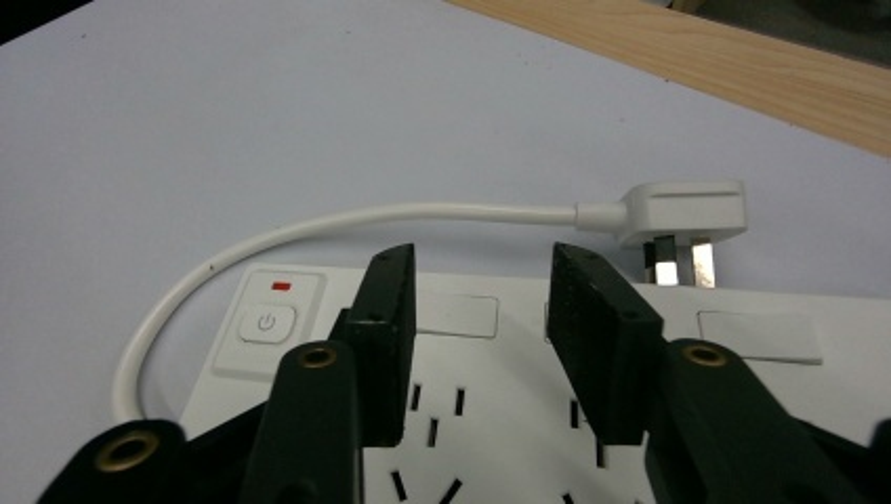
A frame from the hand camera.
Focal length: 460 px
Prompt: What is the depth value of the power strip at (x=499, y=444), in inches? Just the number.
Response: 4.7

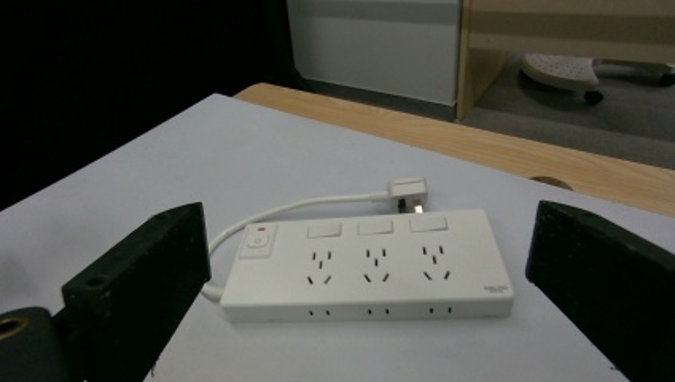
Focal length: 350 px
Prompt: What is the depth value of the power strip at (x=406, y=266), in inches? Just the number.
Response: 10.3

